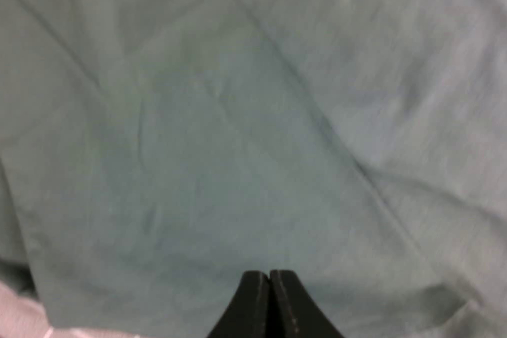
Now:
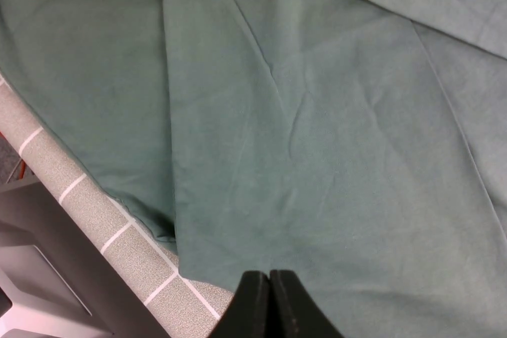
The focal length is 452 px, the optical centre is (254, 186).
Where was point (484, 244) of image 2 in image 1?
[361, 215]
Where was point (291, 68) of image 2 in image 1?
[123, 75]
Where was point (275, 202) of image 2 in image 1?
[141, 224]
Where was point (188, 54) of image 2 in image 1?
[5, 84]
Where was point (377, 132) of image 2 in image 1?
[229, 124]
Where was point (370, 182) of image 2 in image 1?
[235, 179]
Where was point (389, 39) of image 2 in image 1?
[218, 20]
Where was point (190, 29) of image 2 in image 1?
[0, 55]
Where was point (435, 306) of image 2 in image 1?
[327, 289]
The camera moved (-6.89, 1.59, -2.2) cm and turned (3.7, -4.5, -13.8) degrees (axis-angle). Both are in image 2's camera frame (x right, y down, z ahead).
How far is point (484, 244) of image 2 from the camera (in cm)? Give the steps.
Match in image 1: (361, 215)
Lens distortion: small
Corrected for the turn = (361, 215) rotated by (-3.7, 4.5, 13.8) degrees = (386, 275)
Parallax in x = 386 − 484 = -98 px
Pixels from centre = 386 − 254 = 132 px
Depth = (focal length × move right − pixels from centre × move ahead) ÷ parallax = (452 × (-6.89) − 132 × (-2.2)) ÷ (-98) = (-3114.28 − (-290.4)) ÷ (-98) = -2823.88 ÷ (-98) = 28.8 cm
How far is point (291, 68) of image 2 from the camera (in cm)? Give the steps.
Match in image 1: (123, 75)
Lens distortion: small
Corrected for the turn = (123, 75) rotated by (-3.7, 4.5, 13.8) degrees = (188, 84)
Parallax in x = 188 − 291 = -103 px
Pixels from centre = 188 − 254 = -66 px
Depth = (focal length × move right − pixels from centre × move ahead) ÷ parallax = (452 × (-6.89) − (-66) × (-2.2)) ÷ (-103) = (-3114.28 − 145.2) ÷ (-103) = -3259.48 ÷ (-103) = 31.6 cm
